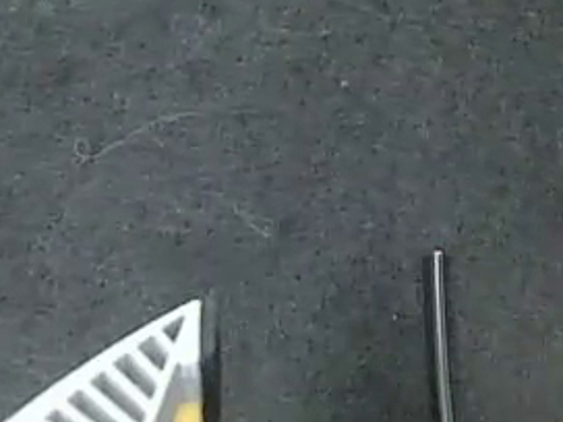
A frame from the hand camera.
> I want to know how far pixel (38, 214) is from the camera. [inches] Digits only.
7.0
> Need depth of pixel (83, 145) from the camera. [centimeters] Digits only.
18.3
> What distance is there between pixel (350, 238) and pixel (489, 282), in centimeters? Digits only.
2.8
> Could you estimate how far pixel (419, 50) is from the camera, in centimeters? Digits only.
19.4
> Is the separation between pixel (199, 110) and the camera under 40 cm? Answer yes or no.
yes
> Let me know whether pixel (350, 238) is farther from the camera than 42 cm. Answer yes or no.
no
